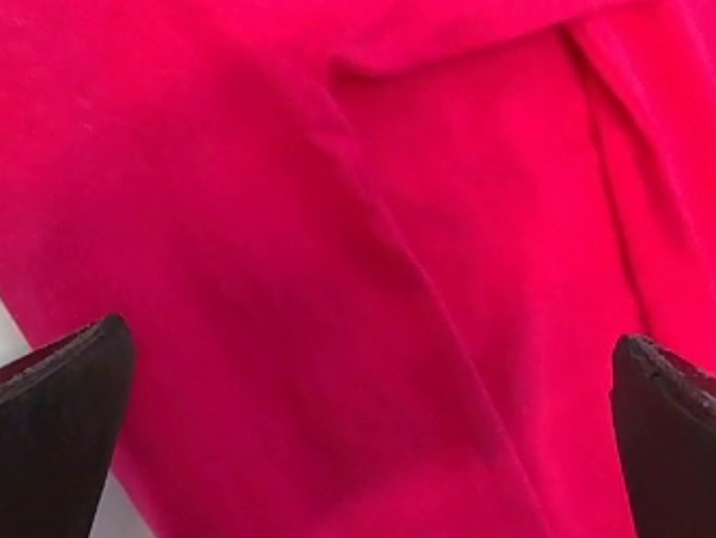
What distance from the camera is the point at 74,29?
0.164m

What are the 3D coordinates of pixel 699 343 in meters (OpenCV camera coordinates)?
(0.087, 0.019, 0.211)

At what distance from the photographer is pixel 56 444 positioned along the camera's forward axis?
0.122 m

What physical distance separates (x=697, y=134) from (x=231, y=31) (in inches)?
4.74

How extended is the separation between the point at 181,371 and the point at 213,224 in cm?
3.0

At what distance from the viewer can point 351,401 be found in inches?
7.19

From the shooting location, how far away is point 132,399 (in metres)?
0.168

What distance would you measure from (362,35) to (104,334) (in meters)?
0.087

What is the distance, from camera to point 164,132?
16.9cm

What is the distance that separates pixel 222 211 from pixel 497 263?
2.59 inches

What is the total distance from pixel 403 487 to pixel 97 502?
7.1 centimetres

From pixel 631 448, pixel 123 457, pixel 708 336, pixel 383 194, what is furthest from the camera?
pixel 708 336

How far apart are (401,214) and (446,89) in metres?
0.032

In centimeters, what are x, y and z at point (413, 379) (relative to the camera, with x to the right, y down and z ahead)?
(1.3, 2.4, 18.8)

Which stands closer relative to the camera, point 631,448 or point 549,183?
point 631,448

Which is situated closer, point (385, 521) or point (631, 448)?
point (631, 448)

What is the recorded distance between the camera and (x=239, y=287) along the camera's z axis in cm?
17.4

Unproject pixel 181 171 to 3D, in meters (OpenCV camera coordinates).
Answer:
(-0.035, -0.020, 0.170)

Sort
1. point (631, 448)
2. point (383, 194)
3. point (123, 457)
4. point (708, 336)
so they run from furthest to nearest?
point (708, 336)
point (383, 194)
point (123, 457)
point (631, 448)

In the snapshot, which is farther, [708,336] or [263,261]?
[708,336]

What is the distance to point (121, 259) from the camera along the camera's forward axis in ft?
0.546

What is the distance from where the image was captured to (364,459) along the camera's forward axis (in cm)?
18.3

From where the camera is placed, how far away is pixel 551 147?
204 millimetres
